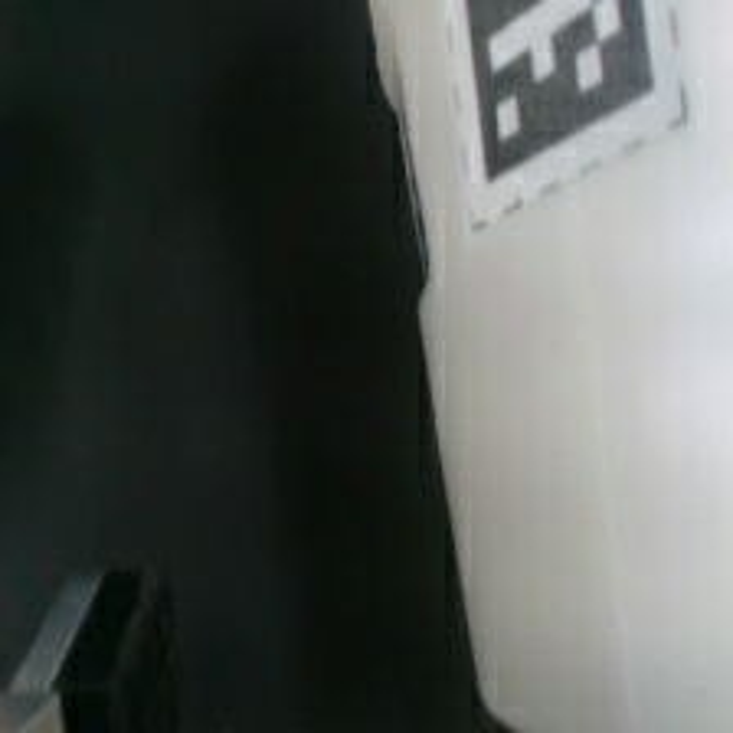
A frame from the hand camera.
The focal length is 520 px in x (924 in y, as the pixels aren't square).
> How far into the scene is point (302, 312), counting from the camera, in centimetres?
11.8cm
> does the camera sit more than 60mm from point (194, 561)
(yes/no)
Yes
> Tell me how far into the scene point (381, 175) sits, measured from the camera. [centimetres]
12.5cm
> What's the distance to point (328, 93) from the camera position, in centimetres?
12.7cm
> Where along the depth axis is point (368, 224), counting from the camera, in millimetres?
123mm
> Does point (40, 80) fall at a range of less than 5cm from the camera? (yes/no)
No
